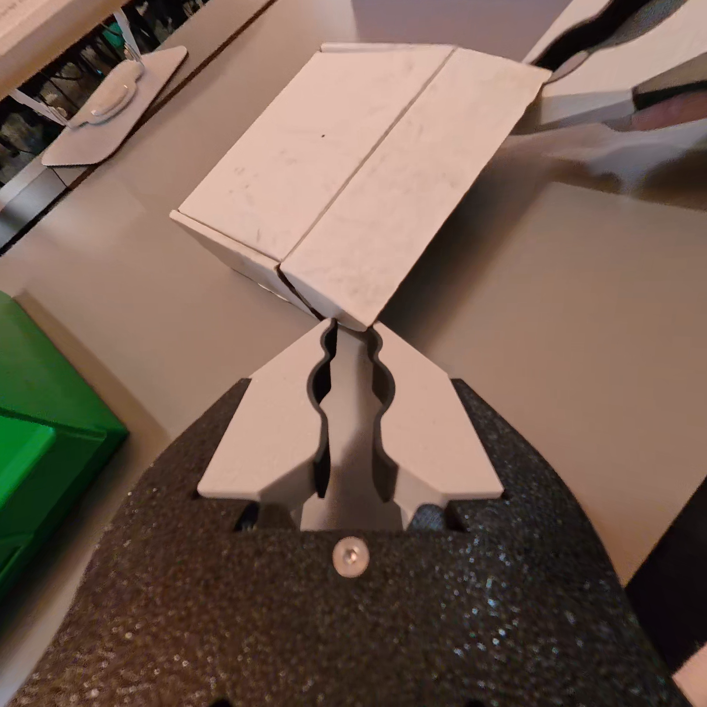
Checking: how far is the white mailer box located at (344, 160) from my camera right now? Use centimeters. 15.2 centimeters
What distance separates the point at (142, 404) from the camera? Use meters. 0.206 meters
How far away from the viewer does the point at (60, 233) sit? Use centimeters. 33.2 centimeters
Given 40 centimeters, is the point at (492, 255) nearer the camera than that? yes
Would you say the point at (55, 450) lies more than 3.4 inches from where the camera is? yes
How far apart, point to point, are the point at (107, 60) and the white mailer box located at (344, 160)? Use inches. 158.1 inches
